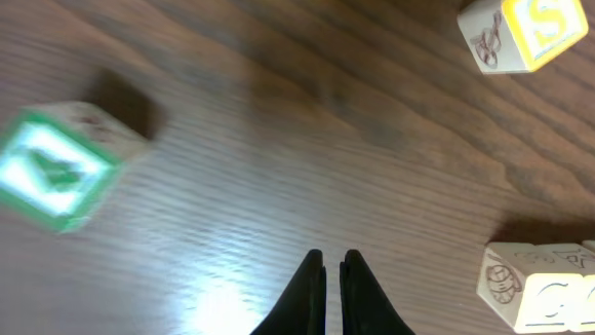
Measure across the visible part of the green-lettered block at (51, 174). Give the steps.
Real size ≈ 4.1 cm
Edges: (24, 213), (99, 108)
Apparent size = sqrt((99 - 24)^2 + (213 - 108)^2) = 129 px
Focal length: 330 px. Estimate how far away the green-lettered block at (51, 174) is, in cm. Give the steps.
Depth = focal length * real size / apparent size = 330 * 4.1 / 129 = 10.5 cm
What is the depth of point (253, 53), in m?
0.134
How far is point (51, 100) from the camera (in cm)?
12.3
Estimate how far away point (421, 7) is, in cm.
14.3
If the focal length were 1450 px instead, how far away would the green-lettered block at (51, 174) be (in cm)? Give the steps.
Depth = focal length * real size / apparent size = 1450 * 4.1 / 129 = 46.1 cm
